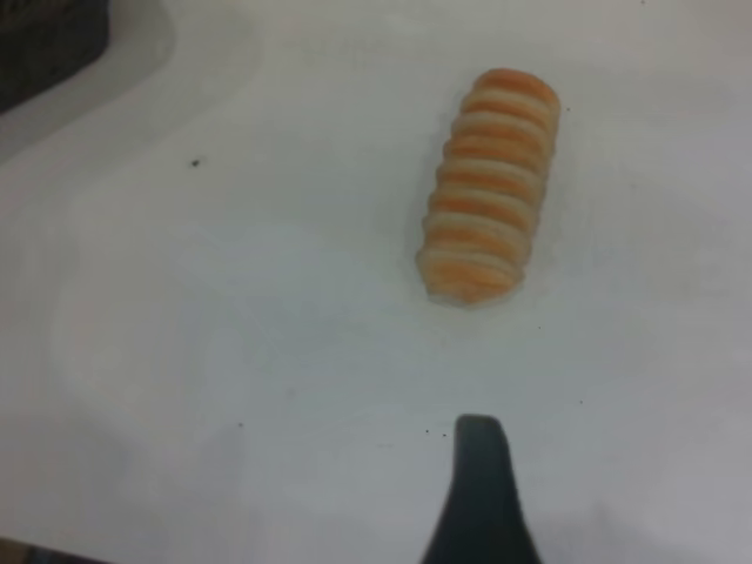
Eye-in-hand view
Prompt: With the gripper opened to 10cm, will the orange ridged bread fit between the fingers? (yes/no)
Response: Yes.

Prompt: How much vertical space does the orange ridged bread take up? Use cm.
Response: ~4.6cm.

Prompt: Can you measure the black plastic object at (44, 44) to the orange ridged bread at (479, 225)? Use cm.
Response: ~30.4cm.

